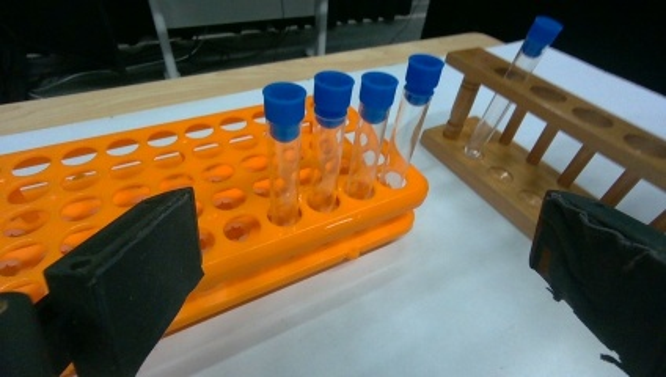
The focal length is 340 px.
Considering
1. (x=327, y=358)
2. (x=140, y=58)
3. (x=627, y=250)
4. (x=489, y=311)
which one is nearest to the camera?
(x=627, y=250)

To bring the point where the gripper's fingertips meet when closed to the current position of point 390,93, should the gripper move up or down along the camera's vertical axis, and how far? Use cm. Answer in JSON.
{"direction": "up", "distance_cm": 4.9}

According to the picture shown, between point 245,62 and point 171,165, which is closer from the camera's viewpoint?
point 171,165

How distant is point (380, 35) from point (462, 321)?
2.398m

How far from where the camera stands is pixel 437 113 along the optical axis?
357 millimetres

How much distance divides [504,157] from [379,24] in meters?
2.462

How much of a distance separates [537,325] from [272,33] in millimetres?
2264

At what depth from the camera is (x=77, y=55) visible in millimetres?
1434

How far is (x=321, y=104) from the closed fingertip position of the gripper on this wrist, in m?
0.051

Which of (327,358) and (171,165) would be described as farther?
(171,165)

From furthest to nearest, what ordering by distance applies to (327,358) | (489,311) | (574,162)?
1. (574,162)
2. (489,311)
3. (327,358)

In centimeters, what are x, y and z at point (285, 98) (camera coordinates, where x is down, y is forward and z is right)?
(-3.4, 12.7, -1.8)

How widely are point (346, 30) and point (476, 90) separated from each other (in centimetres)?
227.5

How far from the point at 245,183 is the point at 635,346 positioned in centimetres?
16.8

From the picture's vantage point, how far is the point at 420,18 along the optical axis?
2.622 metres

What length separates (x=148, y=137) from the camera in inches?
8.37

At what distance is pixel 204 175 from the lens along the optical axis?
195 millimetres

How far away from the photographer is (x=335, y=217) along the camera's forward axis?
17.6cm

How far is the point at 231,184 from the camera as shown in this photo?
0.619 feet

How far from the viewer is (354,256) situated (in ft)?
0.651

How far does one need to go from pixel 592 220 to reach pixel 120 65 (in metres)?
1.680

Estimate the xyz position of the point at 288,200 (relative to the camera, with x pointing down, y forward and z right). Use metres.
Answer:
(0.005, 0.163, -0.021)

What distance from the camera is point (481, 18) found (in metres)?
1.244

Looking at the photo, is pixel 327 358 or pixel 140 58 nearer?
pixel 327 358

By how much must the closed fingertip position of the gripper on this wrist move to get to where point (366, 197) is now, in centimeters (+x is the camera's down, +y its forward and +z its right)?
(-0.3, 7.7, 0.9)

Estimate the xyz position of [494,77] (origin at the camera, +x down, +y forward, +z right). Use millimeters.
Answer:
(-75, 229, 108)

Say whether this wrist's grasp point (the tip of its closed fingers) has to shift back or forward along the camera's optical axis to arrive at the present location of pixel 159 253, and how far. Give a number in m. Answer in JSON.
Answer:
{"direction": "back", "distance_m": 0.044}
